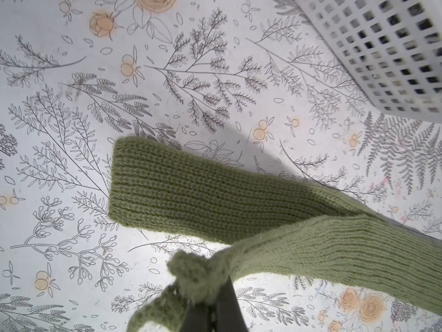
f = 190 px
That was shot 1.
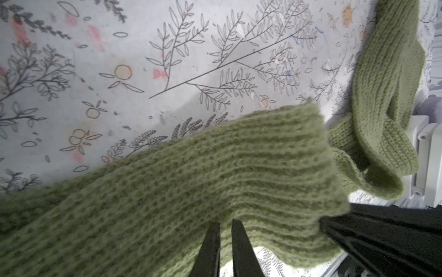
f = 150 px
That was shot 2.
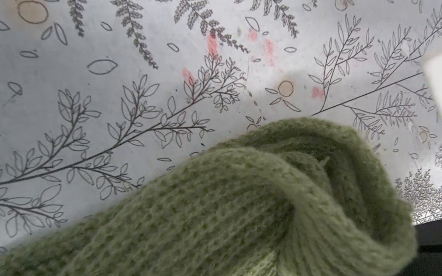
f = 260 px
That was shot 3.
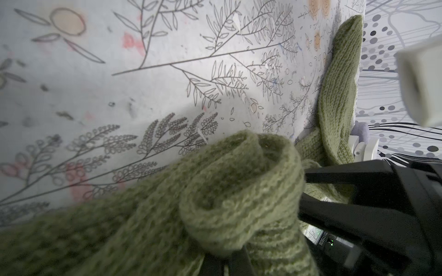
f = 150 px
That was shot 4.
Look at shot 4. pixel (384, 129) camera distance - 44.1 centimeters.
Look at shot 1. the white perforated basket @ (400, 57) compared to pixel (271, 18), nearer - The white perforated basket @ (400, 57).
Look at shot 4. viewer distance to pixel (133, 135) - 7.1 centimeters.
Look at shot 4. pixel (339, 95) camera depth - 22.0 centimeters.
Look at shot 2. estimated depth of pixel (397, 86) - 21.9 centimeters.
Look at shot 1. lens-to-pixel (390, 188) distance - 24.8 centimeters.
